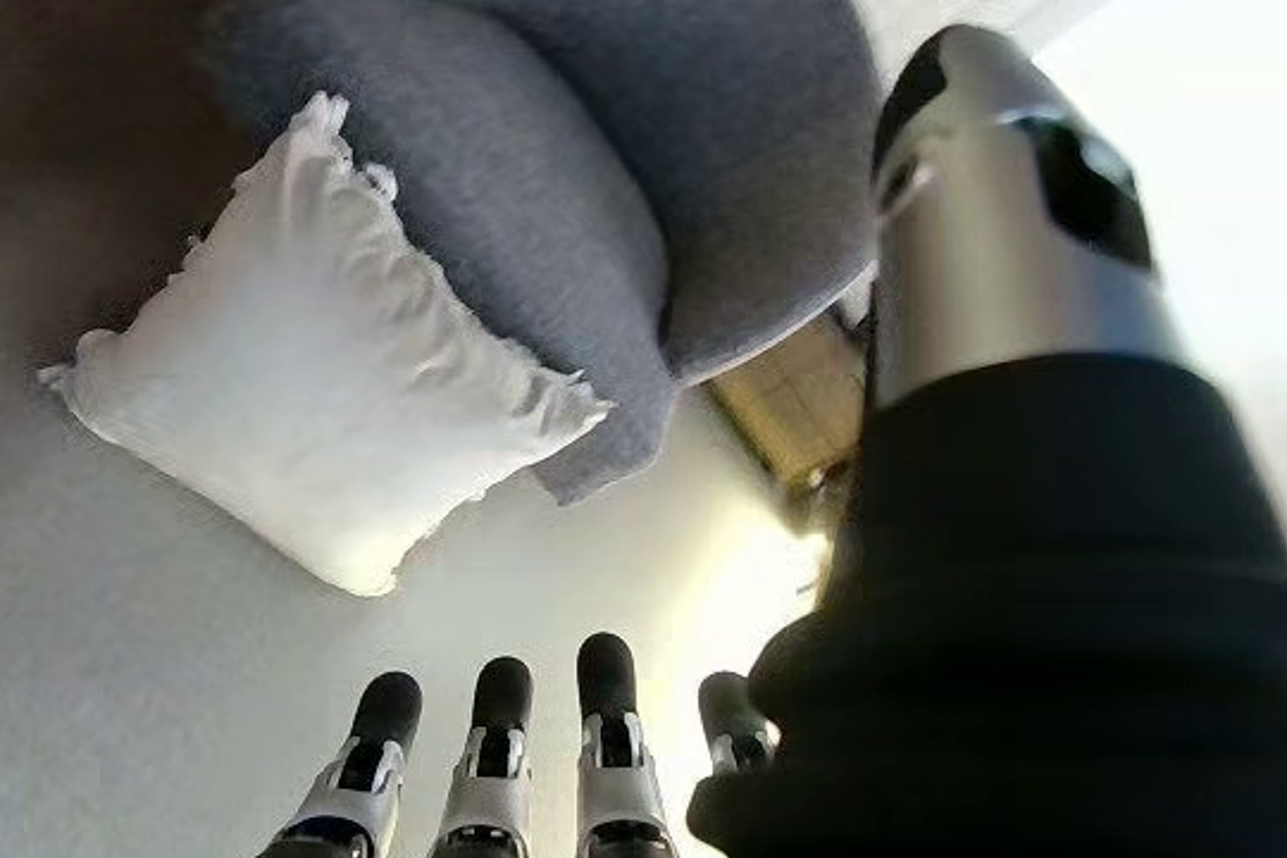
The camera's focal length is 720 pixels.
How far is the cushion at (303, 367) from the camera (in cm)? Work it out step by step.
Actual size ≈ 33.7 cm
Edges: (199, 245), (438, 524)
Size in pixels = √((438 − 199)² + (524 − 245)²) = 367 px
Depth = focal length × actual size / size in pixels = 720 × 33.7 / 367 = 66.1 cm
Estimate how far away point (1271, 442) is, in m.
2.316
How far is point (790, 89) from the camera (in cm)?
102.1
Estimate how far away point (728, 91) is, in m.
1.041
